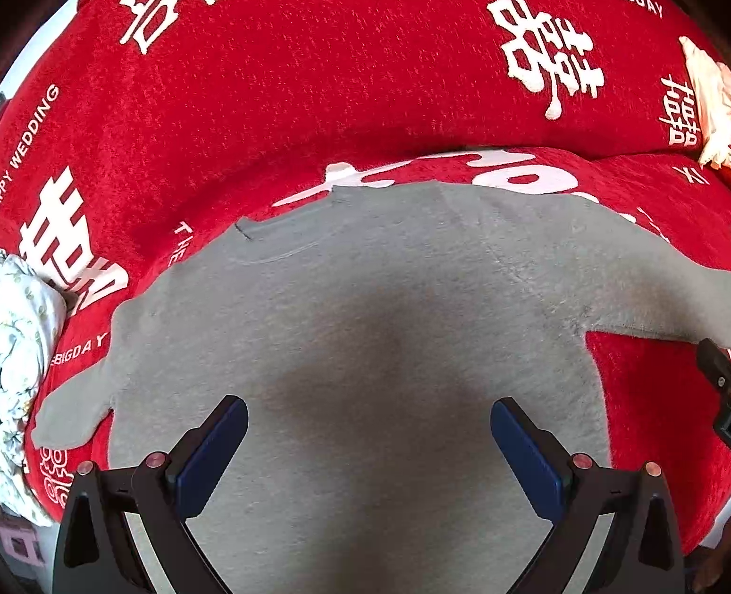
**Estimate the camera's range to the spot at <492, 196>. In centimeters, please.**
approximately 24.4 cm

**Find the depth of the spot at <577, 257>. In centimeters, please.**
approximately 18.1 cm

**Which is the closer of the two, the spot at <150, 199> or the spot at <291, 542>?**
the spot at <291, 542>

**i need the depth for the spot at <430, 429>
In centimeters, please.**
approximately 14.6 cm

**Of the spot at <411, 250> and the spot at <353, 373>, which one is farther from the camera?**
the spot at <411, 250>

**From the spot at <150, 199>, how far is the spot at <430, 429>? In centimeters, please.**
approximately 41.8 cm

